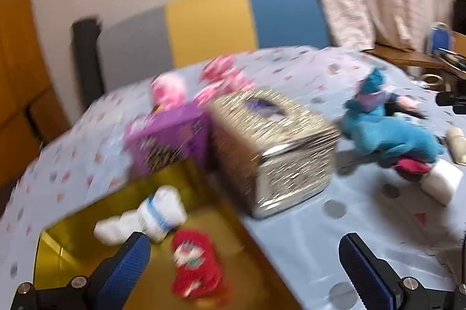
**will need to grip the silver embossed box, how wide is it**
15.3 cm

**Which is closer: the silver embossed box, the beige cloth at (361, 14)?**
The silver embossed box

